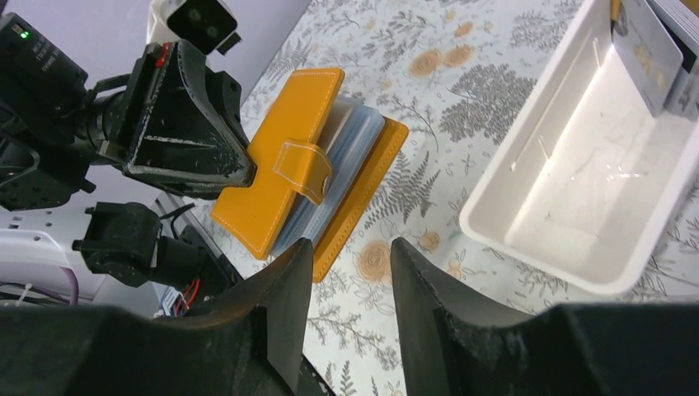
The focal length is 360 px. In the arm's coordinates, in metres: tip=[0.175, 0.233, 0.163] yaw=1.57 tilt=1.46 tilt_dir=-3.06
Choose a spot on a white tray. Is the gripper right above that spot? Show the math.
White tray: pixel (574, 201)
Where the gripper would land: (484, 319)
Error right in the picture ≈ 0.080 m
Error up in the picture ≈ 0.069 m
Picture right, in the arm's axes = (cos(yaw), sin(yaw)) = (cos(1.57), sin(1.57)) = (0.001, 1.000)
Picture up, in the arm's axes = (-sin(yaw), cos(yaw)) = (-1.000, 0.001)
Move = error right × picture right + error up × picture up = 0.080 × (0.001, 1.000) + 0.069 × (-1.000, 0.001) = (-0.069, 0.080) m
Target = tip + move = (0.175, 0.233) + (-0.069, 0.080) = (0.106, 0.313) m
Distance to move = √((-0.069)² + 0.080²) = 0.106 m
Lined up (within 0.02 m)? 0.106 ≥ 0.02, so no
